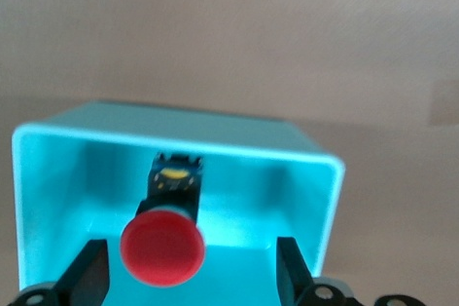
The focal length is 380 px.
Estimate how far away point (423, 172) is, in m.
0.239
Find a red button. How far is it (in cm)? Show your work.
Position in the image: (162, 248)
Edge pixels: (121, 248), (204, 248)
Size in pixels = 204 - 121 = 83 px
Physical size ≈ 3.7 cm
Depth = focal length · physical size / size in pixels = 380 · 3.7 / 83 = 16.9 cm
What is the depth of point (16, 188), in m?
0.168
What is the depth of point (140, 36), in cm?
21.4
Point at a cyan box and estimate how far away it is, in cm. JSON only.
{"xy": [83, 160], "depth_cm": 23.3}
